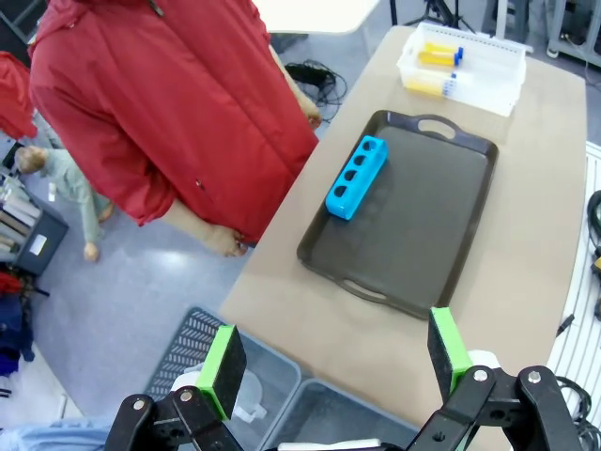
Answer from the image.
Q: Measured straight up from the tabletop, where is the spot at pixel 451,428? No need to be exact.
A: 50 centimetres
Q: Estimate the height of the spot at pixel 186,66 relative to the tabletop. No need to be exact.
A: 31 centimetres
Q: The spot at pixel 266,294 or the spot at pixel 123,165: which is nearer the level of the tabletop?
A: The spot at pixel 266,294
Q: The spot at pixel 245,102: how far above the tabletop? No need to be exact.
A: 17 centimetres
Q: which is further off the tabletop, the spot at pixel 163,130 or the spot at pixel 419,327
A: The spot at pixel 163,130
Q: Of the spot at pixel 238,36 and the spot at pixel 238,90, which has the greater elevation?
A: The spot at pixel 238,36
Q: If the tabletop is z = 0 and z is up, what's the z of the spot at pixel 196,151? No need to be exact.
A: 17 centimetres
